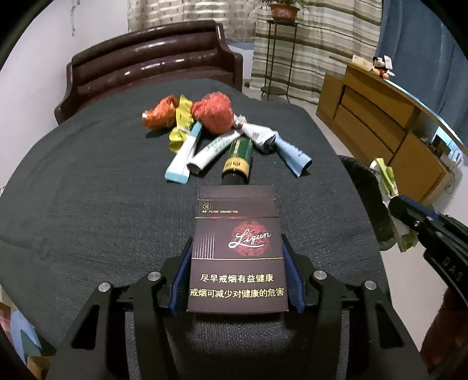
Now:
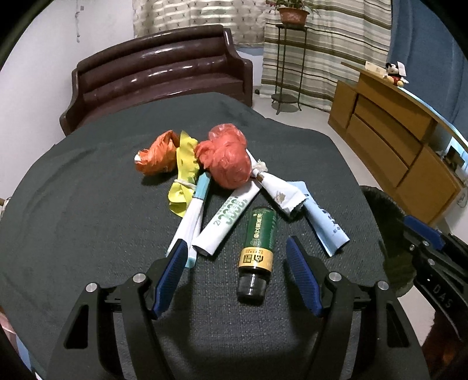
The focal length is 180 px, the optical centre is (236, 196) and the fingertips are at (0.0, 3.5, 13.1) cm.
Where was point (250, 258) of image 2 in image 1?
[230, 163]
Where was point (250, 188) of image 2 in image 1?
[233, 134]
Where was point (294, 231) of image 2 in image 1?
[268, 160]
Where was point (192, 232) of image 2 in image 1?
[187, 157]
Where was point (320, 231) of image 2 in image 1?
[288, 158]
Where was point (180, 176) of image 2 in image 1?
[178, 126]
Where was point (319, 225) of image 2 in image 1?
[287, 154]
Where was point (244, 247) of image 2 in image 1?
[226, 160]
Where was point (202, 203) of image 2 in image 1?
[195, 139]
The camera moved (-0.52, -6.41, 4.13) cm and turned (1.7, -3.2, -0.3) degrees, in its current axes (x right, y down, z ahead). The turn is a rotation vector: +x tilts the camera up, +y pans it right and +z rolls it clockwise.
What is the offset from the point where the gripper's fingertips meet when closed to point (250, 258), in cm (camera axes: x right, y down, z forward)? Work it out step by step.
Match in image 1: (230, 163)
Lens distortion: small
Corrected for the turn = (230, 163) rotated by (-1.7, 3.2, 0.3) degrees = (240, 168)
Disparity in y = 168 − 258 = -90 px
Pixels from centre = 168 − 196 = -28 px
Depth = (focal length × move down − pixels from centre × move ahead) ÷ disparity = (180 × (-6.41) − (-28) × 4.13) ÷ (-90) = (-1153.8 − (-115.64)) ÷ (-90) = -1038.16 ÷ (-90) = 11.5 cm
Right of the camera ≈ 0.9 cm
Down from the camera ≈ 4.1 cm
Offset = (right, down, depth) − fingertips = (0.9, 4.1, 11.5) − (0.0, 3.5, 13.1) = (0.9, 0.6, -1.6) cm
If I closed now, would that point be between the fingertips? yes
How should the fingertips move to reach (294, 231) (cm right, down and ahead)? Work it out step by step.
Match in image 1: (268, 160)
Lens distortion: small
Corrected for the turn = (268, 160) rotated by (-1.7, 3.2, 0.3) degrees = (278, 165)
Disparity in y = 165 − 231 = -66 px
Pixels from centre = 165 − 196 = -31 px
Depth = (focal length × move down − pixels from centre × move ahead) ÷ disparity = (180 × (-6.41) − (-31) × 4.13) ÷ (-66) = (-1153.8 − (-128.03)) ÷ (-66) = -1025.77 ÷ (-66) = 15.5 cm
Right of the camera ≈ 5.3 cm
Down from the camera ≈ 3.1 cm
Offset = (right, down, depth) − fingertips = (5.3, 3.1, 15.5) − (0.0, 3.5, 13.1) = (5.3, -0.4, 2.4) cm
If I closed now, would that point be between the fingertips? no
